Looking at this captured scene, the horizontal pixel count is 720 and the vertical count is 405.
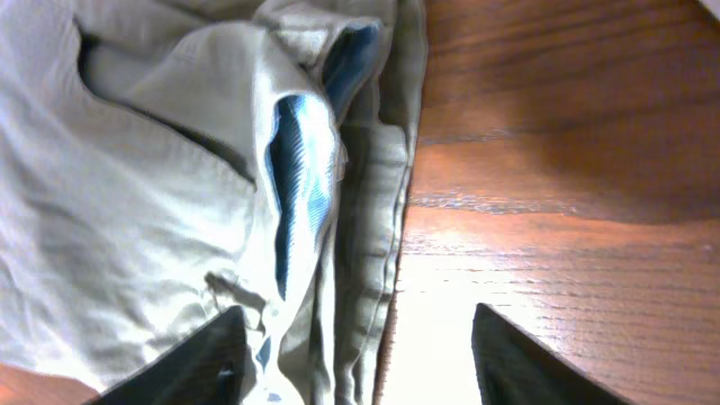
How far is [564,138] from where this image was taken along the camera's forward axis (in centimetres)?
13.2

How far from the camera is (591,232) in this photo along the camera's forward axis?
13.3cm

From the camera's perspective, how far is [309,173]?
0.453ft

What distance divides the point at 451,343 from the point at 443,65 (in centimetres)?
12.0

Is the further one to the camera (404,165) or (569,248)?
(404,165)

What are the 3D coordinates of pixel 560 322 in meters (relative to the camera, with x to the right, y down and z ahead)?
(0.080, 0.047, 0.141)

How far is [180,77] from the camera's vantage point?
19.4cm

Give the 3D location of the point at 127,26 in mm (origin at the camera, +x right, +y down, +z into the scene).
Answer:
(-132, -101, 208)

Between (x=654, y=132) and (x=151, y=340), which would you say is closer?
(x=654, y=132)

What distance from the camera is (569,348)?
14.1 cm

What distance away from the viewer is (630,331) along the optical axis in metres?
0.131

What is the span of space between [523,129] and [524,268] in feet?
0.178

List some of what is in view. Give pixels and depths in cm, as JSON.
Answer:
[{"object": "shorts", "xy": [147, 192], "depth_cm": 21.4}]

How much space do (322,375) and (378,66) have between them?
0.145m

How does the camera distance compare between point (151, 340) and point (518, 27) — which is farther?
point (151, 340)

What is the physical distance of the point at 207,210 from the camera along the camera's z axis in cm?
19.7

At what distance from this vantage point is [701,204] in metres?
0.118

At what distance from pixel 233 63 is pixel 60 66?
0.147 m
